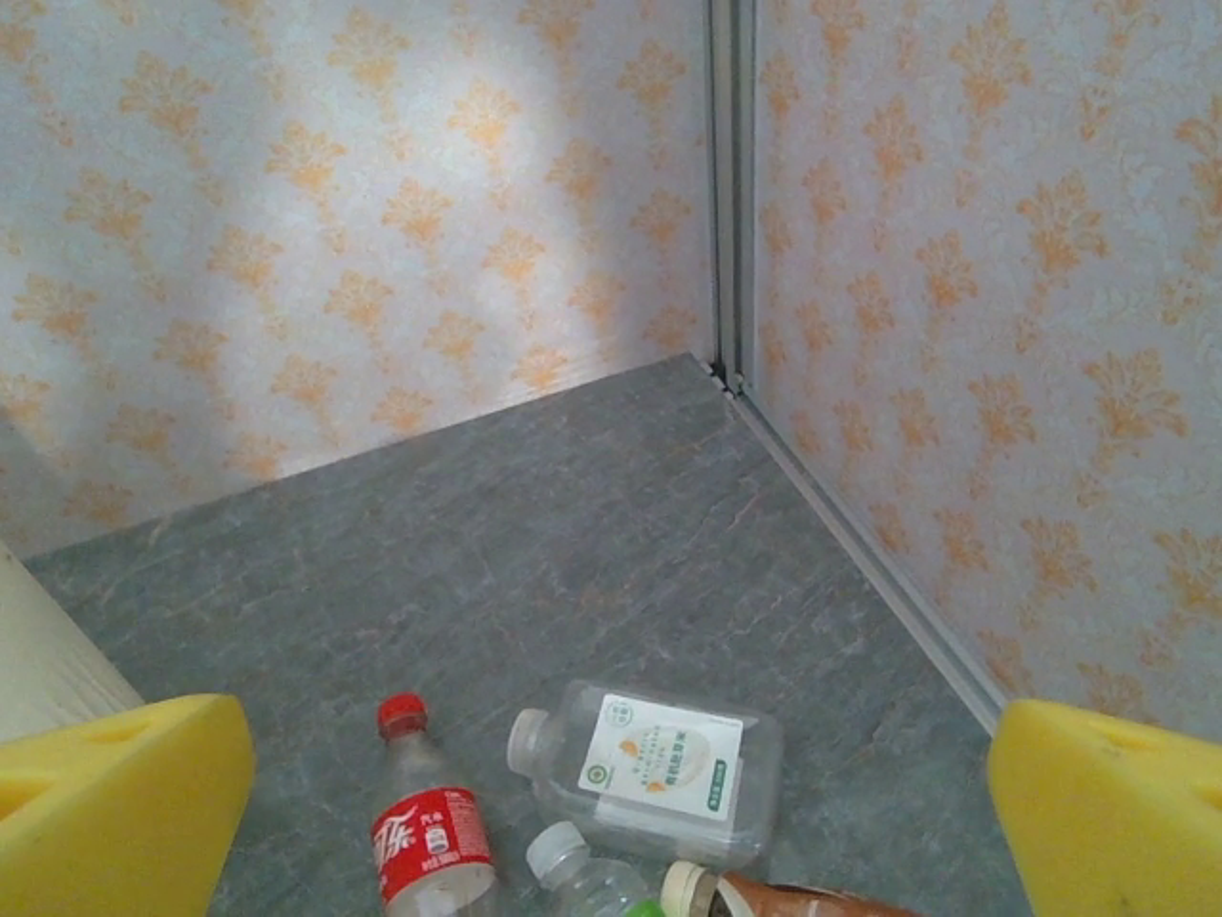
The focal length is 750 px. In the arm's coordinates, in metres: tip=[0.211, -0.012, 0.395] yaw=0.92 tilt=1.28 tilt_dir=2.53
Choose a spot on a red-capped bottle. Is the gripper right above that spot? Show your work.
Red-capped bottle: at (430, 841)
Going straight down, the gripper lands: below the picture
Gap right in the picture ~ -0.146 m
Gap up in the picture ~ 0.106 m
Picture right, in the arm's axes = (cos(yaw), sin(yaw)) = (cos(0.92), sin(0.92)) = (0.606, 0.796)
Picture up, in the arm's axes = (-sin(yaw), cos(yaw)) = (-0.796, 0.606)
Move = gap right * picture right + gap up * picture up = -0.146 * (0.606, 0.796) + 0.106 * (-0.796, 0.606) = (-0.173, -0.052) m
Goal = tip + move = (0.211, -0.012) + (-0.173, -0.052) = (0.038, -0.064) m
Distance to move = sqrt((-0.173)**2 + (-0.052)**2) = 0.181 m
Lined up (within 0.02 m)? 0.181 >= 0.02, so no
